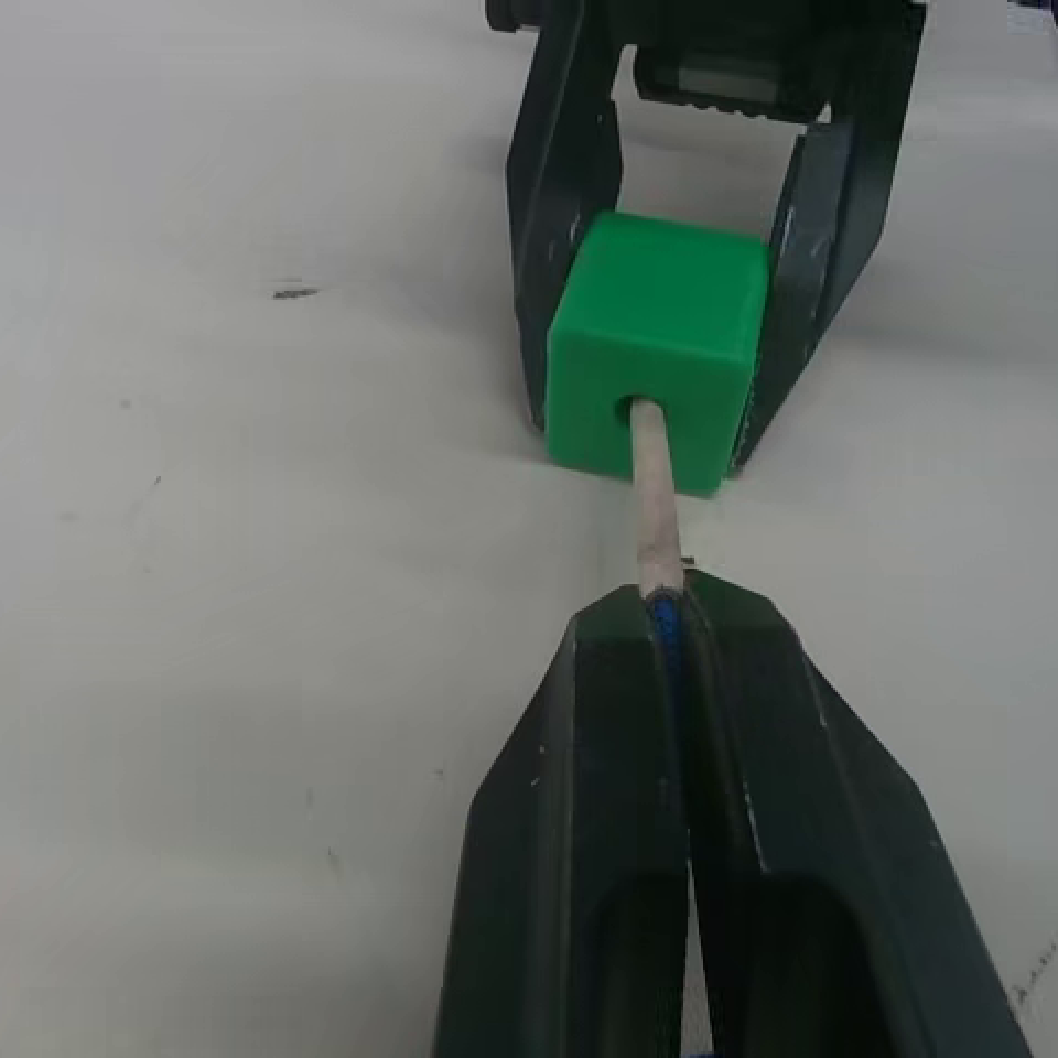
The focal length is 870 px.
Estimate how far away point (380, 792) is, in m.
0.113
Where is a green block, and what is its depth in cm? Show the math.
Location: (664, 298)
Endpoints: (552, 329), (753, 372)
Apparent span = sqrt((753 - 552)^2 + (372 - 329)^2) = 206 px
True span ≈ 2.9 cm
Depth = focal length * true span / apparent span = 870 * 2.9 / 206 = 12.2 cm
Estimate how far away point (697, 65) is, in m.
0.145
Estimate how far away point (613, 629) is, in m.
0.078
